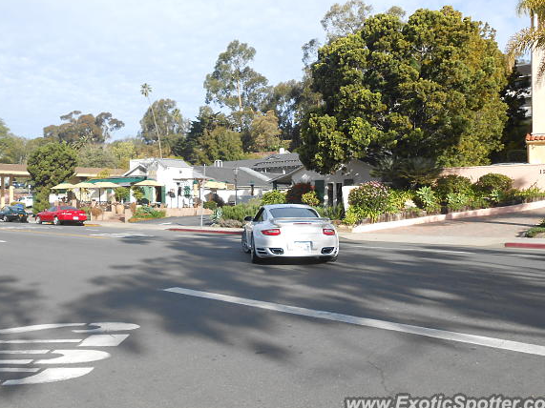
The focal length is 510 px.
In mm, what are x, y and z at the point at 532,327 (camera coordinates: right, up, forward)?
(3147, -1498, 6231)

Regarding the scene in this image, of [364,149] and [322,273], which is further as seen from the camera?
[364,149]

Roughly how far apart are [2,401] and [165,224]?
95.8 ft

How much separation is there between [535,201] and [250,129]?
5688 centimetres

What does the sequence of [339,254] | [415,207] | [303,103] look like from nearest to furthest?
1. [339,254]
2. [415,207]
3. [303,103]

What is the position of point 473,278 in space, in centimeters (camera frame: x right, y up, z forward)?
(382, -142, 974)

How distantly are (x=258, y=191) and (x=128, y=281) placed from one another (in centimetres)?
4033

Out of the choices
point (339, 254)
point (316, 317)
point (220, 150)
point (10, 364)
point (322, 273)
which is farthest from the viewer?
point (220, 150)

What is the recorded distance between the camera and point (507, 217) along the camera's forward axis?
23.9 m

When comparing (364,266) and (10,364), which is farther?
(364,266)

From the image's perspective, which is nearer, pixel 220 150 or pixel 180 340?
pixel 180 340

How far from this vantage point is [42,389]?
4.64m

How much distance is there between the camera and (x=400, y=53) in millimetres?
26551

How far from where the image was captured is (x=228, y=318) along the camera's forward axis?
7.08m

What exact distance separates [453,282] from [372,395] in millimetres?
5659

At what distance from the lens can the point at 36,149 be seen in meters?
54.0

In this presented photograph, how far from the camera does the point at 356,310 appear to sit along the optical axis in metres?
7.38

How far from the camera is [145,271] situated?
11.9 meters

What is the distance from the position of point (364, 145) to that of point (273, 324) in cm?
2019

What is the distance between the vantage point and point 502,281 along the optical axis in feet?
30.7

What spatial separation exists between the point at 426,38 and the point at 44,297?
22.9 metres

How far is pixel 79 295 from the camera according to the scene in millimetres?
9243

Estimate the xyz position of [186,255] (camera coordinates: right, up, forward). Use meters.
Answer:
(-2.48, -1.47, 14.75)
